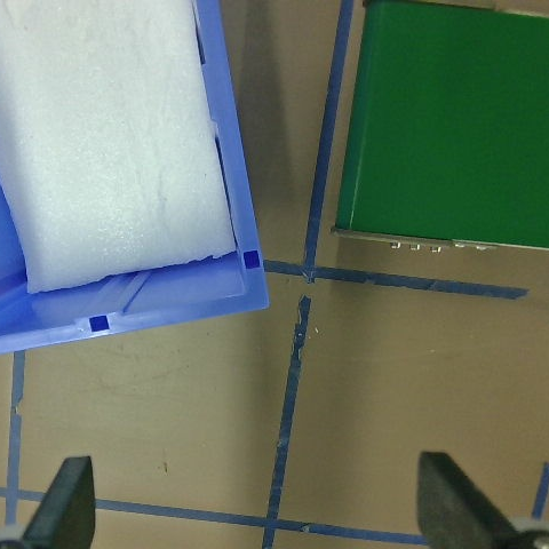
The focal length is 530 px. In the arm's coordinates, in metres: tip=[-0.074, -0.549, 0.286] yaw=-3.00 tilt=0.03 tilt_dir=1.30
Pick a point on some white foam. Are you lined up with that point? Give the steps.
White foam: at (98, 125)
Going straight down, the gripper lands at: (231, 295)
Offset right in the image ≈ -0.098 m
Offset up in the image ≈ 0.138 m
Image right, in the arm's axes = (cos(yaw), sin(yaw)) = (cos(-3.00), sin(-3.00)) = (-0.990, -0.141)
Image up, in the arm's axes = (-sin(yaw), cos(yaw)) = (0.141, -0.990)
Move = offset right × image right + offset up × image up = -0.098 × (-0.990, -0.141) + 0.138 × (0.141, -0.990) = (0.116, -0.123) m
Target = tip + move = (-0.074, -0.549) + (0.116, -0.123) = (0.042, -0.672) m
Length of the move = √(0.116² + (-0.123)²) = 0.169 m
Lined up (within 0.02 m)? 0.169 ≥ 0.02, so no
